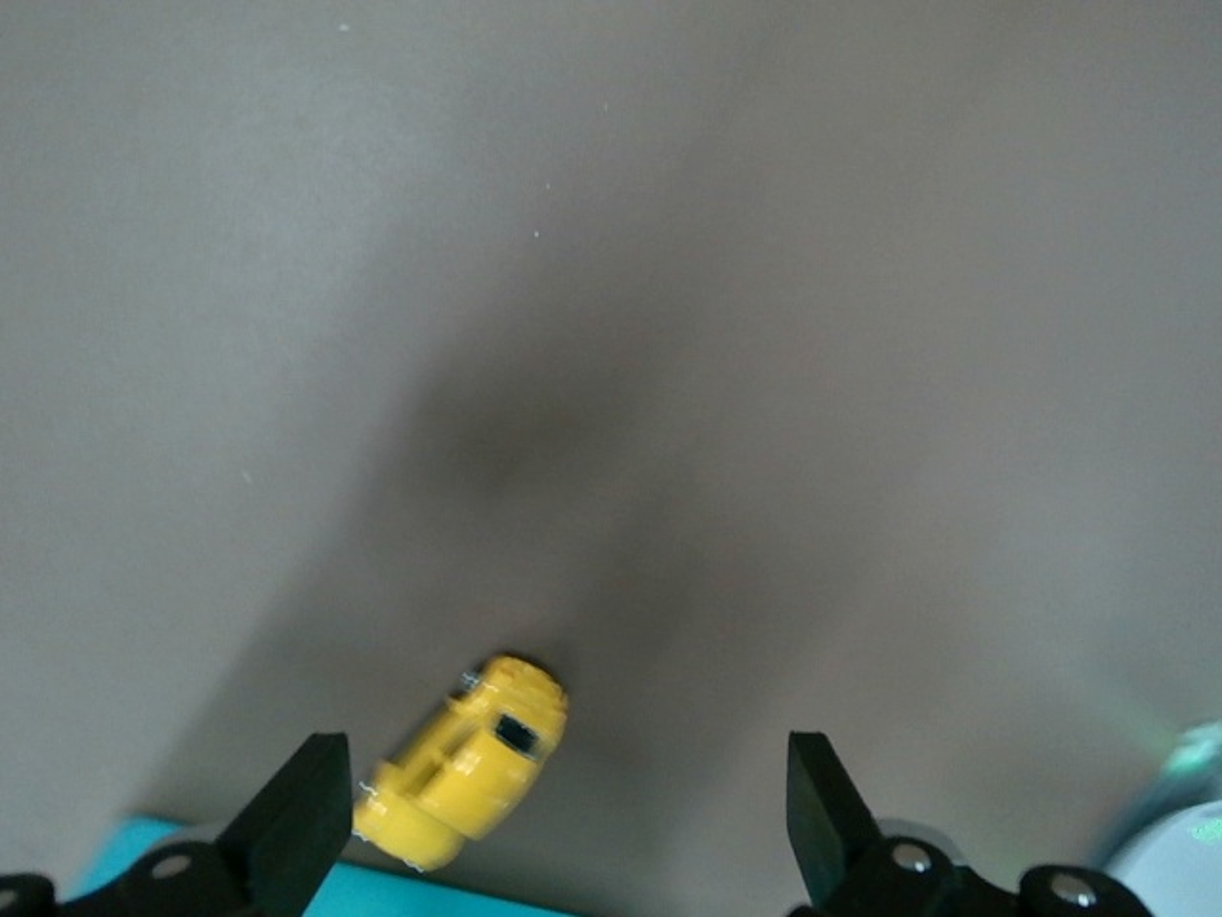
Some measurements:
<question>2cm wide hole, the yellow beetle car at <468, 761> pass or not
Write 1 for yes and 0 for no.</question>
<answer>0</answer>
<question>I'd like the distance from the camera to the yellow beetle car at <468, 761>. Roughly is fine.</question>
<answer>The camera is 30cm from the yellow beetle car at <468, 761>.</answer>
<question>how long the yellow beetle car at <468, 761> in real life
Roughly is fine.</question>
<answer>Estimated 10cm.</answer>
